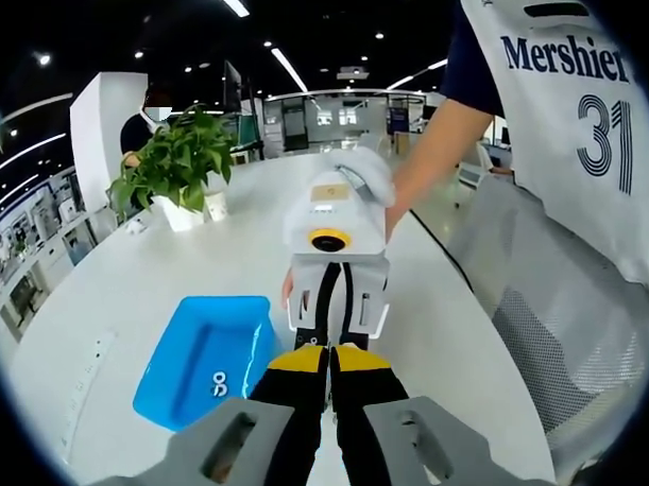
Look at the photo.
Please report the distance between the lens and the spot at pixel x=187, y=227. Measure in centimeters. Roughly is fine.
The camera is 57 cm from the spot at pixel x=187, y=227.

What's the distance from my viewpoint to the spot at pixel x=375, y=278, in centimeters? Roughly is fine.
Roughly 19 cm from the viewpoint.

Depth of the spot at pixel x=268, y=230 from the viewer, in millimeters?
About 507 mm from the camera.

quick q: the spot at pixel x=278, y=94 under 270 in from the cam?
Yes

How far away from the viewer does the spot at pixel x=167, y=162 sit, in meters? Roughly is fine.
I'd say 0.41 m.

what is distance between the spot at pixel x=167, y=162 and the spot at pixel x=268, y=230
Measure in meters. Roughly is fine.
Approximately 0.31 m.

